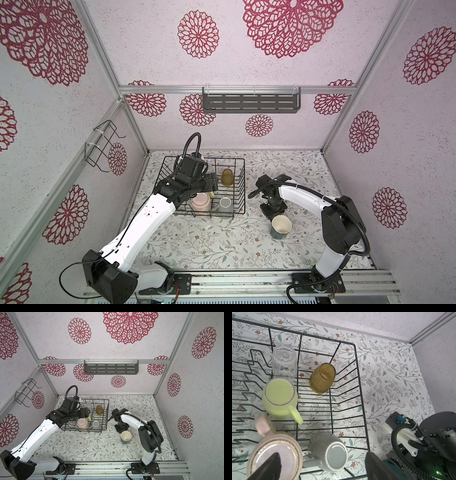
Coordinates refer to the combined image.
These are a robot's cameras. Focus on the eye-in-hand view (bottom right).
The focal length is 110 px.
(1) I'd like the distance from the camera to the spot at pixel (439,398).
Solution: 702mm
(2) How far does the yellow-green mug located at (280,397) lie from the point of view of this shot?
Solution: 197mm
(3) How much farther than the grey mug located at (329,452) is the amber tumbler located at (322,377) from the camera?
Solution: 65mm
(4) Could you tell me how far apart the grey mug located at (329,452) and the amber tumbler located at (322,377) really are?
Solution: 166mm
